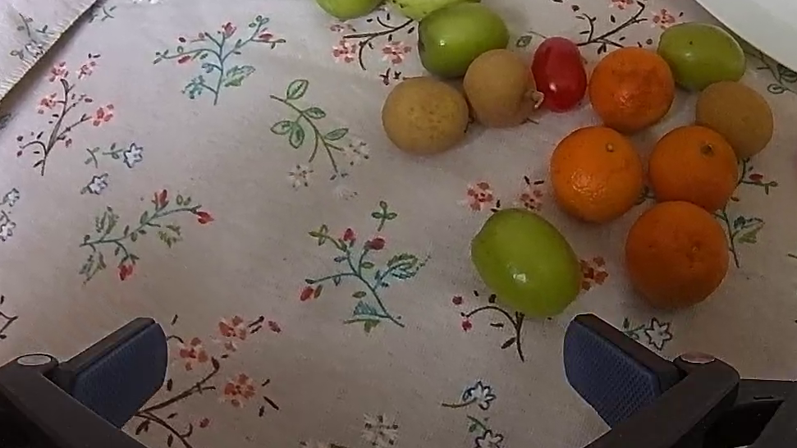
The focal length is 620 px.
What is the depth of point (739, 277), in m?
0.184
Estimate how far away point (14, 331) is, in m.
0.204
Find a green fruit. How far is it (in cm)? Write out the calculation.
Position in the image: (523, 258)
Edge pixels: (493, 213), (559, 311)
Size in pixels = √((559 - 493)² + (311 - 213)²) = 118 px
Actual size ≈ 3.6 cm
Distance from the camera = focal length × actual size / size in pixels = 620 × 3.6 / 118 = 18.9 cm
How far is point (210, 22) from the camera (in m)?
0.265
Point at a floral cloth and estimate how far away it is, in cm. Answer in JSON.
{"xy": [149, 131], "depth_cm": 24.1}
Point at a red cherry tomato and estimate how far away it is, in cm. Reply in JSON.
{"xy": [560, 68], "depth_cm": 21.3}
